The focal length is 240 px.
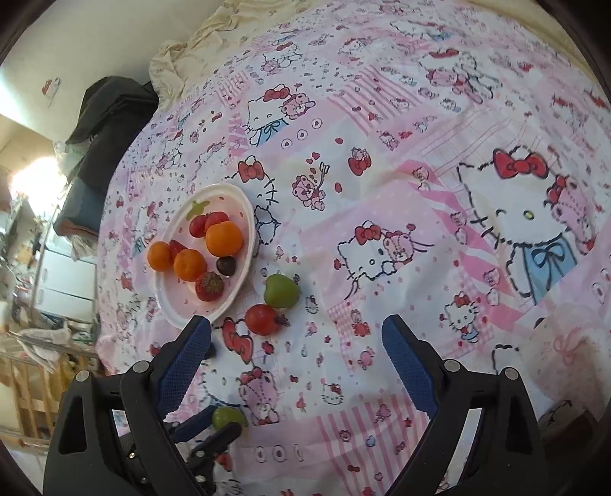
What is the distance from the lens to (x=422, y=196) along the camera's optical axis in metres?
0.172

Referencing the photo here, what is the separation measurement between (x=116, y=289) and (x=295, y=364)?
1.365 ft

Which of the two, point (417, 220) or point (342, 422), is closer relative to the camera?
point (342, 422)

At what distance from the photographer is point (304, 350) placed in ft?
0.637

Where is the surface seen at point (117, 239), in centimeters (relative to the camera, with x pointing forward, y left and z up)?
(42.8, 41.2, 3.4)

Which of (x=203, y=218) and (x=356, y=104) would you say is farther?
(x=203, y=218)

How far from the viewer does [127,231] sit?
0.422m

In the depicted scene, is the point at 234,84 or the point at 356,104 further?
the point at 234,84

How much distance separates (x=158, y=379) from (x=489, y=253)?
20.5cm

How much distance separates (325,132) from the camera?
0.241 meters

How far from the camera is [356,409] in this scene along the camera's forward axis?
143 mm

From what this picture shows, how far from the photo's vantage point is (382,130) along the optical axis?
0.204 metres

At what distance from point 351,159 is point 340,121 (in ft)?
0.186

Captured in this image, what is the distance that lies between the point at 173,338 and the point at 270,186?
244 mm

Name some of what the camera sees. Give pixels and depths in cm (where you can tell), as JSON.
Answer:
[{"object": "plate", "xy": [172, 305], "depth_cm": 29.3}, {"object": "tomato", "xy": [262, 319], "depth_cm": 20.5}, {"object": "cream blanket", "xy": [183, 50]}, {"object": "green fruit", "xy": [281, 291], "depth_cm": 20.6}, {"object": "dark garment", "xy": [111, 111]}, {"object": "pink Hello Kitty cloth", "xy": [420, 191], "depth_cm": 17.4}]

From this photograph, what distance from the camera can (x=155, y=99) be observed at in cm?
86.8

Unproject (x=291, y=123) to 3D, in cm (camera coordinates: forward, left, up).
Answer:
(27.5, 0.6, 17.0)

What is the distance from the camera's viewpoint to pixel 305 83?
290mm
